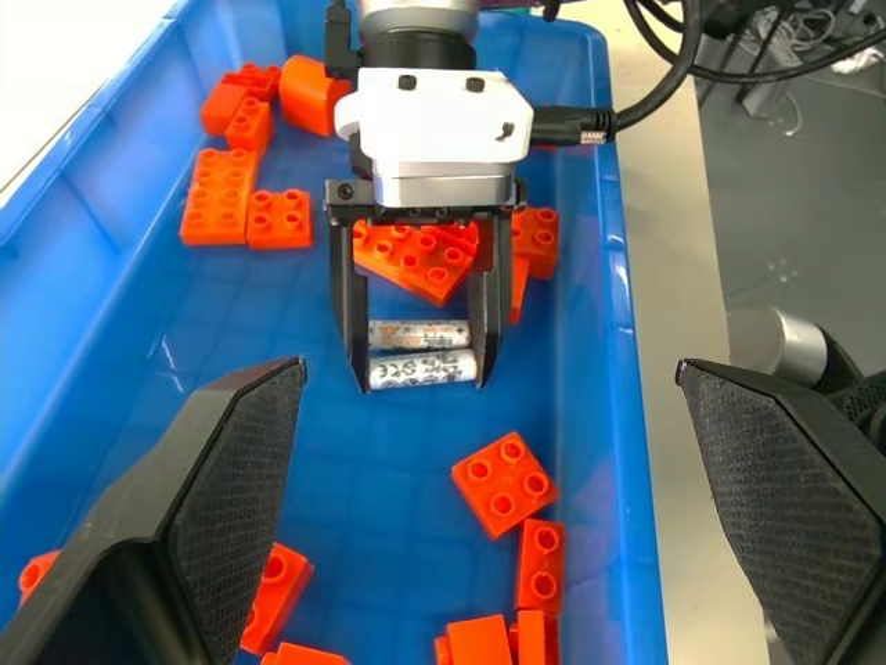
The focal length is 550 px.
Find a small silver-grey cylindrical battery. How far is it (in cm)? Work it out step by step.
Position in the image: (410, 370)
Endpoints: (370, 374), (476, 364)
Apparent size = sqrt((476 - 370)^2 + (374 - 364)^2) = 106 px
Actual size ≈ 4.4 cm
Distance = focal length * actual size / apparent size = 550 * 4.4 / 106 = 22.8 cm
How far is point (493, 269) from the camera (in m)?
0.218
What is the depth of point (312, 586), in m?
0.187
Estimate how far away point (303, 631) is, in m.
0.180
